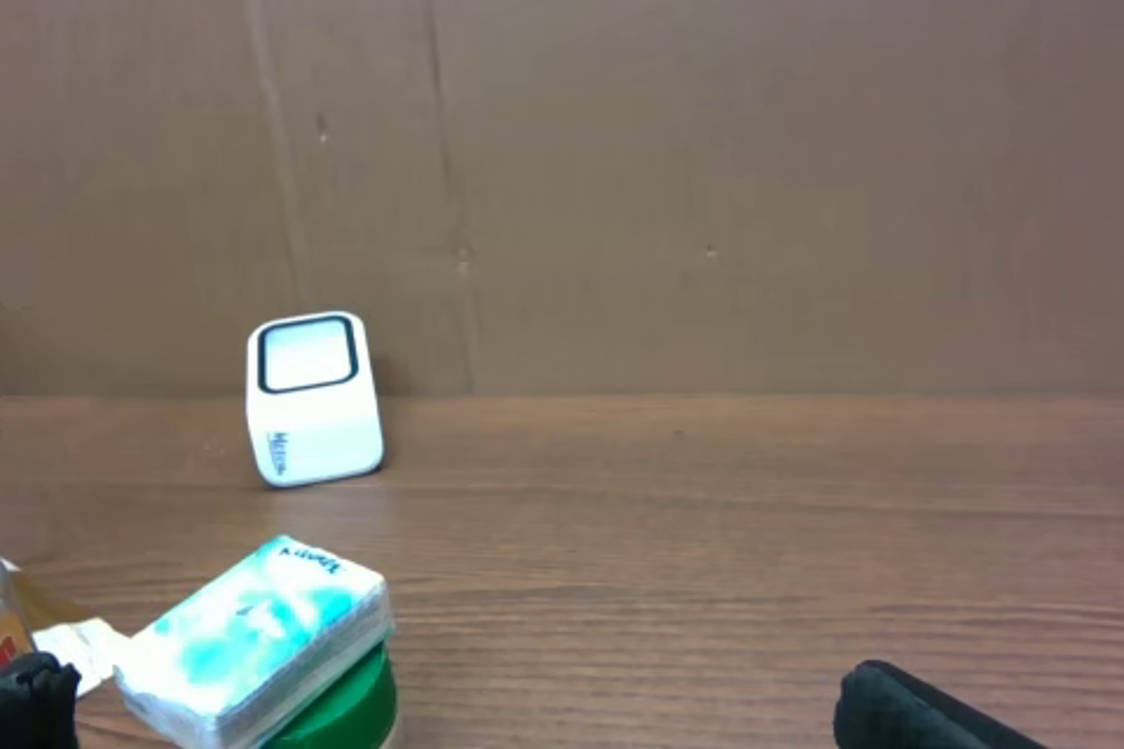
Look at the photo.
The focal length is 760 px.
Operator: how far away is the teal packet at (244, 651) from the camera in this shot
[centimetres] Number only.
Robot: 22.1
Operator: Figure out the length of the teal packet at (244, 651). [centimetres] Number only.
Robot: 7.5
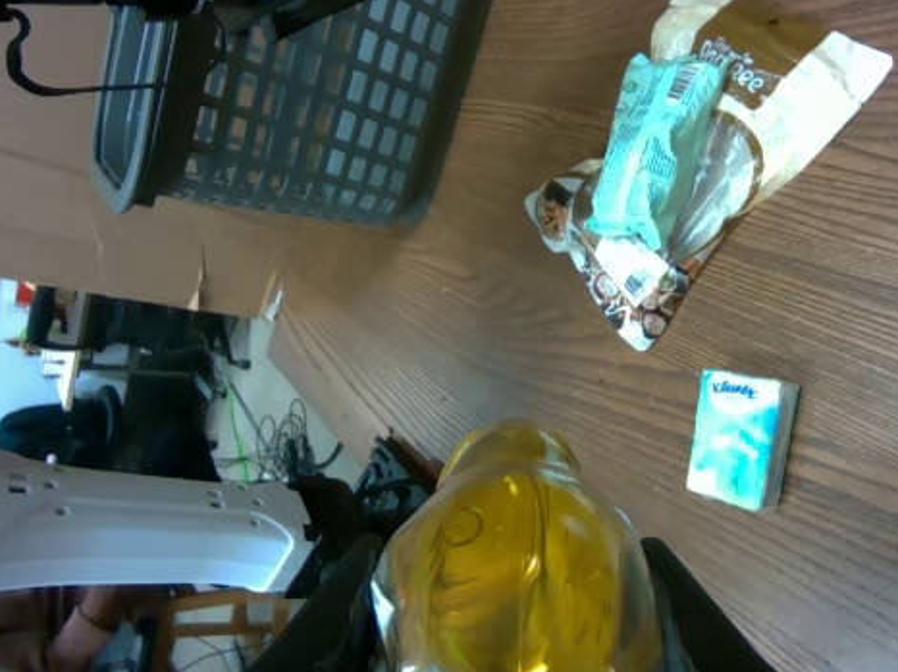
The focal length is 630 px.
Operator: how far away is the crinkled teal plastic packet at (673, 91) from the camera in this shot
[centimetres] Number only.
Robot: 37.9
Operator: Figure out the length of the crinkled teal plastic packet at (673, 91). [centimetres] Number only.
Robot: 11.8
